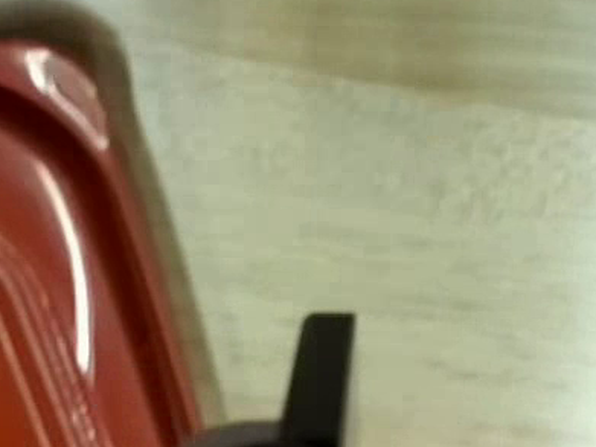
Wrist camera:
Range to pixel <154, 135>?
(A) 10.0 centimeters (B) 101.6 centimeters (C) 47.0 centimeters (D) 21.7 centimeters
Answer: (D)
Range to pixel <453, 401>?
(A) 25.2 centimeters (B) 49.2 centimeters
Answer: (A)
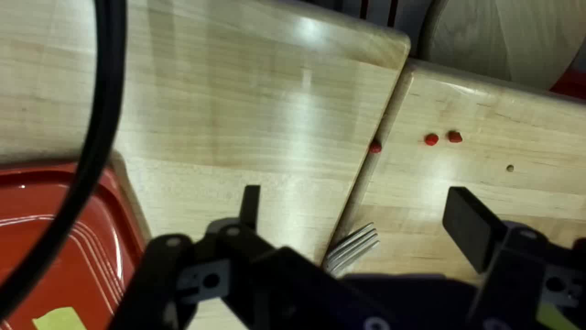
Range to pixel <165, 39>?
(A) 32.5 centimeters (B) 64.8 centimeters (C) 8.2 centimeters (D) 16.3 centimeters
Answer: (D)
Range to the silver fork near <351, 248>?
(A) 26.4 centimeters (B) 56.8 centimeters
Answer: (A)
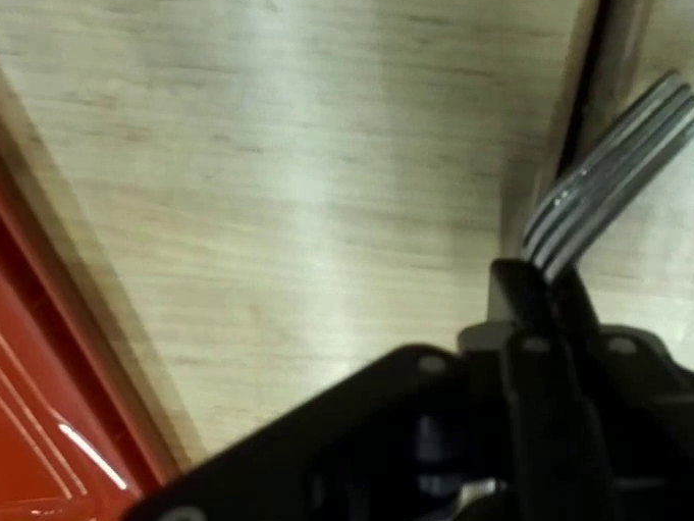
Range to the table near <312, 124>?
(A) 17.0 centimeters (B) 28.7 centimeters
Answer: (A)
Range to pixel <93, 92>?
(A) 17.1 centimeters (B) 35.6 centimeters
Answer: (A)
